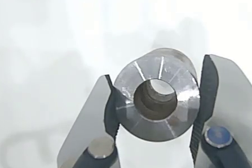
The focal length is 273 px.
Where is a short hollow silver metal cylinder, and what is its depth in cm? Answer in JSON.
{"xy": [137, 85], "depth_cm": 11.5}
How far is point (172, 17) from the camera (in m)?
0.18
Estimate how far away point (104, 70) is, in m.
0.19
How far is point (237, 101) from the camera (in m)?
0.10
